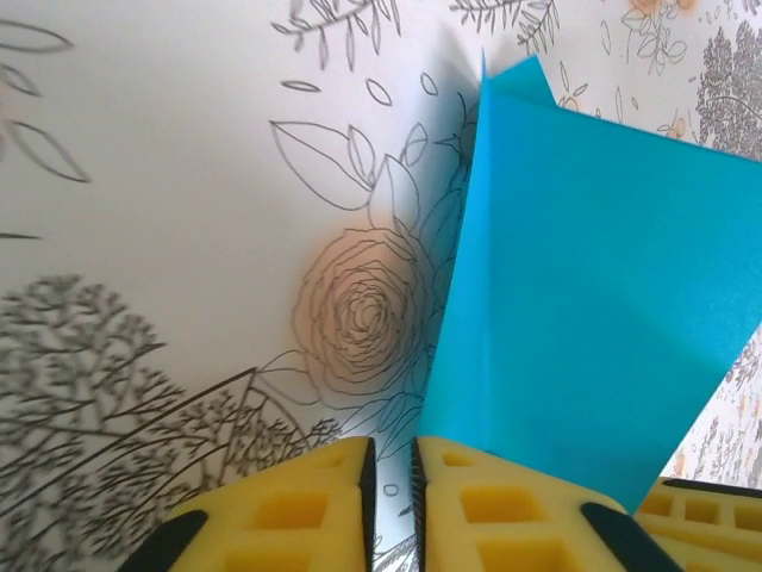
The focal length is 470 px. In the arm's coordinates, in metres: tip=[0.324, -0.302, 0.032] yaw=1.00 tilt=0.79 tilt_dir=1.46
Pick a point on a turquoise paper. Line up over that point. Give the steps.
Turquoise paper: at (604, 303)
Spot straight below the gripper: (349, 432)
Gap right in the image ≈ 0.053 m
Gap up in the image ≈ 0.027 m
Image right, in the arm's axes = (cos(yaw), sin(yaw)) = (cos(1.00), sin(1.00)) = (0.540, 0.841)
Image up, in the arm's axes = (-sin(yaw), cos(yaw)) = (-0.841, 0.540)
Move = gap right × image right + gap up × image up = 0.053 × (0.540, 0.841) + 0.027 × (-0.841, 0.540) = (0.006, 0.059) m
Target = tip + move = (0.324, -0.302) + (0.006, 0.059) = (0.330, -0.243) m
Length of the move = √(0.006² + 0.059²) = 0.059 m
Lined up already (within 0.02 m)? 0.059 ≥ 0.02, so no
